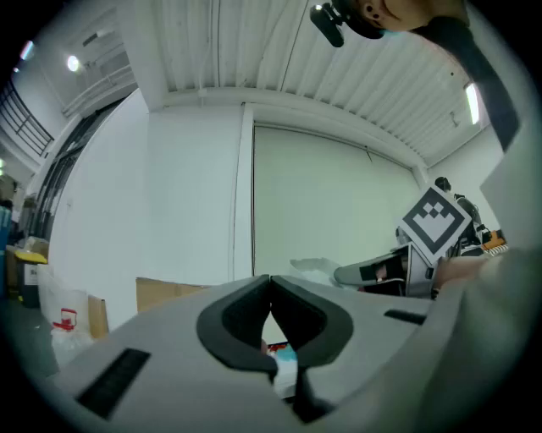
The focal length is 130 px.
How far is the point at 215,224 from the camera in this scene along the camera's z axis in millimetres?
730

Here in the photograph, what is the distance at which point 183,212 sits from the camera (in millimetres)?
707

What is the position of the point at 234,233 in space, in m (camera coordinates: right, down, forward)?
(-0.211, 0.108, 0.712)

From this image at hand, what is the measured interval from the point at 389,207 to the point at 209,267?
7.873 feet

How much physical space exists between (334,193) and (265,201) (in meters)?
0.810

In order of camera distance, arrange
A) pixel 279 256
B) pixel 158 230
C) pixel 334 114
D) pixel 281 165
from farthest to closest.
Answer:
pixel 334 114, pixel 281 165, pixel 279 256, pixel 158 230

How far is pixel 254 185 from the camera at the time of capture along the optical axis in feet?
3.664

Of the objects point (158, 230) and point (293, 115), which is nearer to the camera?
point (158, 230)

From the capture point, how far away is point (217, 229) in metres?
0.721

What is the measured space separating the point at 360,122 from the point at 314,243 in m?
2.348

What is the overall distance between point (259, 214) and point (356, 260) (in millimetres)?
1058

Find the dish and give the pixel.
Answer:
(317, 267)

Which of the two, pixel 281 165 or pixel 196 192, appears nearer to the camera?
pixel 196 192

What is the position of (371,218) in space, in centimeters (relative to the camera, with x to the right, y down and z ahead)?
(125.9, 4.5, 136.2)

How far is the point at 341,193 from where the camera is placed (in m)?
1.356

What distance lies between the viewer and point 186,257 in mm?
627

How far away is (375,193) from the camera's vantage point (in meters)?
1.565

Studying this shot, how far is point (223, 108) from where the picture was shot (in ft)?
3.798
